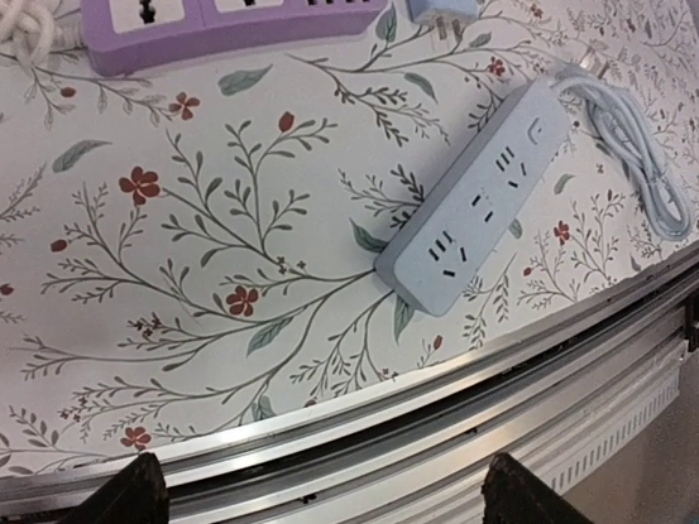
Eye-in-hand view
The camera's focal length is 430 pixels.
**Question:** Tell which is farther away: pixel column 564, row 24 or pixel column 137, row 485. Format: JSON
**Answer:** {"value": "pixel column 564, row 24"}

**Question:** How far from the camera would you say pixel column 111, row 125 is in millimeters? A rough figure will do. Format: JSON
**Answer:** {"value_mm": 183}

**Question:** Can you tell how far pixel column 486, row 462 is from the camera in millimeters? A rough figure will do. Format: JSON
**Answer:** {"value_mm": 280}

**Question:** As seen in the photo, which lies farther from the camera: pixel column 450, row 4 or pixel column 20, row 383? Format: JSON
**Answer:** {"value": "pixel column 450, row 4"}

